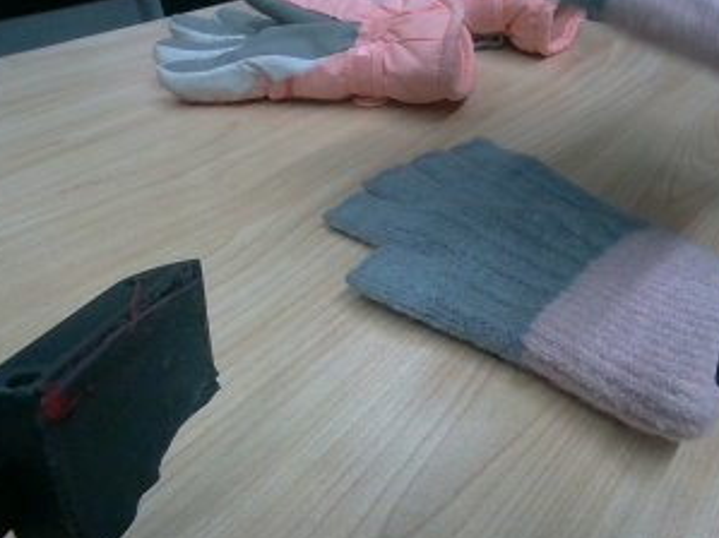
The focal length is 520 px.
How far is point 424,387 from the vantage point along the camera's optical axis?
0.504 ft

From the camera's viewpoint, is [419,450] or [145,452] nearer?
[145,452]

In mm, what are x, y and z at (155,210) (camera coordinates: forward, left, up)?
(242, 90, 26)

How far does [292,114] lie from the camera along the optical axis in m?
0.312

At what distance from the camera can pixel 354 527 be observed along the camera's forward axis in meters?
0.125

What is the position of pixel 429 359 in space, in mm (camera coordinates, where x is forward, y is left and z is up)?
(161, -22, -28)

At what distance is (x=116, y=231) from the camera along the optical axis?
230 mm

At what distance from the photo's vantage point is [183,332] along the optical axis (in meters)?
0.085

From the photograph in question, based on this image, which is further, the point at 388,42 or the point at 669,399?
the point at 388,42

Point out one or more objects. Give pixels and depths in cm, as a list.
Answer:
- grey knit glove [532,275]: 17.2 cm

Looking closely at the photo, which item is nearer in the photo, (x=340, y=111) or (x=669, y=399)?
(x=669, y=399)

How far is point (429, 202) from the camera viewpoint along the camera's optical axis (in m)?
0.213

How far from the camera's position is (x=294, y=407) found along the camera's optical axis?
0.153 meters

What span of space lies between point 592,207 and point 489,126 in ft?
0.322

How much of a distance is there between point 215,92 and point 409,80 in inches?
4.62

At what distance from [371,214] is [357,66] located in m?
0.121

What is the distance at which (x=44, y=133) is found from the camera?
31.5 centimetres

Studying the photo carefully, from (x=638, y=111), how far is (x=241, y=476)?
0.282m
